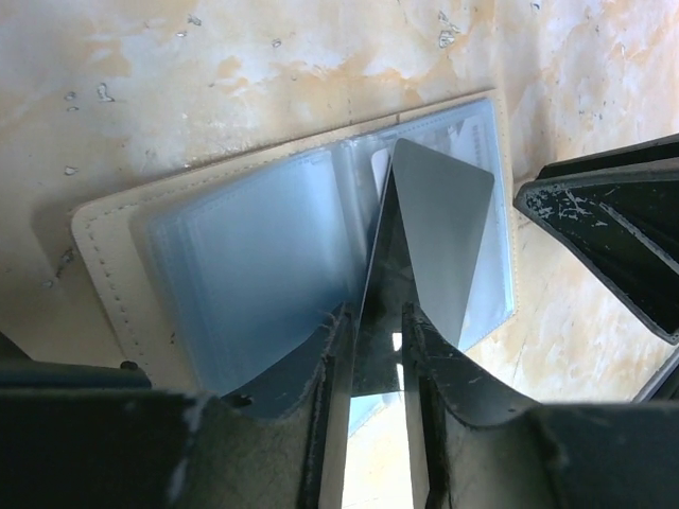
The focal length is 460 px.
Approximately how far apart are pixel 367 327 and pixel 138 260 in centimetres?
7.5

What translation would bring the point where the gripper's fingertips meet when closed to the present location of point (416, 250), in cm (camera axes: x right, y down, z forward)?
(1.6, -2.1, 1.4)

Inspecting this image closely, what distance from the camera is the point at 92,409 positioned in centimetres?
3.4

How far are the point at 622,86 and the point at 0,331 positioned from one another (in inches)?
11.34

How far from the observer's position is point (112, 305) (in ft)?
0.378

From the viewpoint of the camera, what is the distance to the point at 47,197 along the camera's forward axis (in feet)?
0.345

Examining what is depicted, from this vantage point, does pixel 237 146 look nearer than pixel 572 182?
Yes

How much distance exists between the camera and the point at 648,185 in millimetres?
147

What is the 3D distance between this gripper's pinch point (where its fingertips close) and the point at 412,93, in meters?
0.077

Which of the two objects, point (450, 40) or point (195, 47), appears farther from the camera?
point (450, 40)

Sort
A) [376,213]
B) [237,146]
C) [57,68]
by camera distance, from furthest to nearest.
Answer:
[376,213] > [237,146] > [57,68]

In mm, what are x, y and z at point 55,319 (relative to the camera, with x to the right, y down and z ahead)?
(-65, 15, 110)

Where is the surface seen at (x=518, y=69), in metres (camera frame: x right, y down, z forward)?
(0.076, -0.078, 0.187)

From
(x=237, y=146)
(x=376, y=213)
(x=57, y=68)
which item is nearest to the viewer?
(x=57, y=68)

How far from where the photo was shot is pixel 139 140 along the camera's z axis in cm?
11.3

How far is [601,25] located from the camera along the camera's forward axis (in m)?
0.219

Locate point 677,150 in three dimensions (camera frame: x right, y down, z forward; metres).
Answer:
(0.126, -0.039, 0.160)

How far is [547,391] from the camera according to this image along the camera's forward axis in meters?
0.248

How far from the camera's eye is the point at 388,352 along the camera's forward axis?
0.533ft

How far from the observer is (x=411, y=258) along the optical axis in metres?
0.162

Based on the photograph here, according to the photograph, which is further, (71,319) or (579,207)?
(579,207)

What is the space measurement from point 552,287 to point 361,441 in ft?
0.431

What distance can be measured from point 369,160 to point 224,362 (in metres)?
0.076

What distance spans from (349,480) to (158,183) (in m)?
0.126

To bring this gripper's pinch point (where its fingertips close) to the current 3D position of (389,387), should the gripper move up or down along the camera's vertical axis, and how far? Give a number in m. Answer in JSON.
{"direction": "down", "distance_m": 0.029}

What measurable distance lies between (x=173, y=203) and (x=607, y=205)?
0.146m

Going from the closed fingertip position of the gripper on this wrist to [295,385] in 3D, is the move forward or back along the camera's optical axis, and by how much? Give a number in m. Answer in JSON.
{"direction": "back", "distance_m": 0.067}
